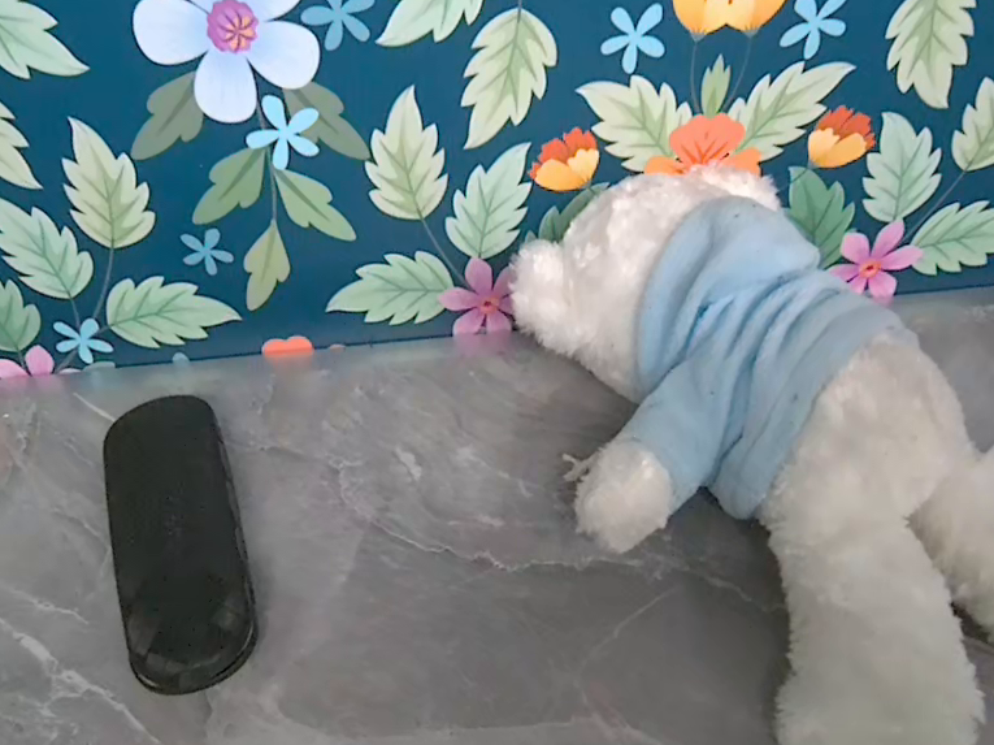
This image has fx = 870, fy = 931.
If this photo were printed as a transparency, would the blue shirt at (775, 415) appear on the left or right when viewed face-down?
Left.

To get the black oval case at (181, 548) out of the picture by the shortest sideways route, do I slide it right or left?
Left.

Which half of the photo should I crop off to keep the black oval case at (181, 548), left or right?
Right.

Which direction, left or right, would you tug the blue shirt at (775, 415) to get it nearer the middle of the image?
Left.

